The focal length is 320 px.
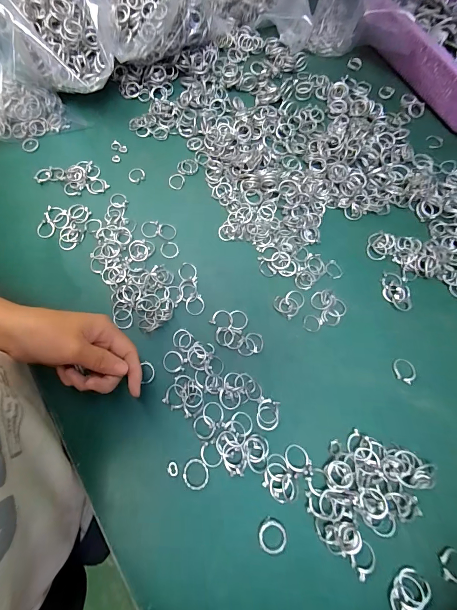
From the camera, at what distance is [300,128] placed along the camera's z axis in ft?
1.424

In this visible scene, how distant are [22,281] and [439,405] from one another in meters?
0.462

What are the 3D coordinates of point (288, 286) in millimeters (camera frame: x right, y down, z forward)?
(64, -30, 385)

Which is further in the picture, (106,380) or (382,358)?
(382,358)

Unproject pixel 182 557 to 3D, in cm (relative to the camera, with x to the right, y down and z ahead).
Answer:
(-4.6, 20.7, 31.8)

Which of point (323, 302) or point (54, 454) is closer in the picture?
point (54, 454)

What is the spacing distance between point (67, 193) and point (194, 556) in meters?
0.401

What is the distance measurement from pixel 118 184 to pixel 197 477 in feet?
1.117

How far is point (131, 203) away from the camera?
1.261 feet

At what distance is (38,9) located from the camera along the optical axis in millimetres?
324

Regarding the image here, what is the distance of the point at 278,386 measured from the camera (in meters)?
0.361

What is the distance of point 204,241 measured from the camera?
38.7 centimetres

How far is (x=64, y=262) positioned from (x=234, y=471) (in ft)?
0.933

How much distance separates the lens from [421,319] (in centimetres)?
39.8

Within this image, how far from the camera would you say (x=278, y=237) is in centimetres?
39.3

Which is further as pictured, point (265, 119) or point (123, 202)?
point (265, 119)

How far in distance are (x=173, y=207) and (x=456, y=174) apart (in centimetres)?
37.1

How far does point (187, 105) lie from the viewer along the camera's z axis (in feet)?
1.376

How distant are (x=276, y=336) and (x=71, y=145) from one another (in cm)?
37.5

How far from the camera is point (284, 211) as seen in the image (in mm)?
401

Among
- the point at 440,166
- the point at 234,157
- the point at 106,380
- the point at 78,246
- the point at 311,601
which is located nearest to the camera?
the point at 106,380

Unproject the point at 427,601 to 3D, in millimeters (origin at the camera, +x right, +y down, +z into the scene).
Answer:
(152, 227, 340)

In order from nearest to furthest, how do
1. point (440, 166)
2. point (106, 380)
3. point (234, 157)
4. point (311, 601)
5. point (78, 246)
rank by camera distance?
point (106, 380) < point (311, 601) < point (78, 246) < point (234, 157) < point (440, 166)
